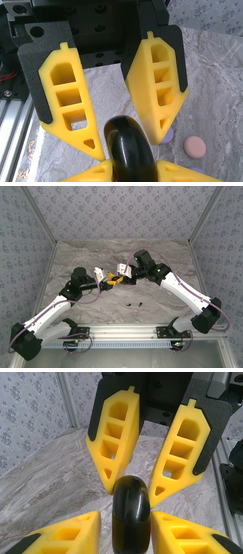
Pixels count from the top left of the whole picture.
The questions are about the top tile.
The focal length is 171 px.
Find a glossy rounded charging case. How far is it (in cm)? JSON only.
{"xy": [130, 150], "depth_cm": 7.9}
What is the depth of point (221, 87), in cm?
50.3
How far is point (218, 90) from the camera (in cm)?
49.5
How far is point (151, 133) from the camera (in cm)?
10.6
